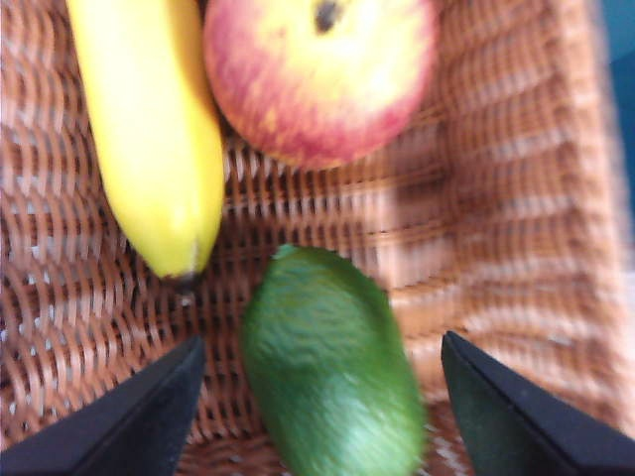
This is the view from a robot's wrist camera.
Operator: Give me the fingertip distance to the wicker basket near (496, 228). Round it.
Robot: approximately 8 cm
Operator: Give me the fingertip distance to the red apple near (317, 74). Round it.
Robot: approximately 7 cm
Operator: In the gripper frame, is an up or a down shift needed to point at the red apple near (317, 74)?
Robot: up
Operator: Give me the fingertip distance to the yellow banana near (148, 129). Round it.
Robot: approximately 8 cm
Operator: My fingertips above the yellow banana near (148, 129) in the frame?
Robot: no
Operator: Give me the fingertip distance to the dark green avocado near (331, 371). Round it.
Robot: approximately 1 cm
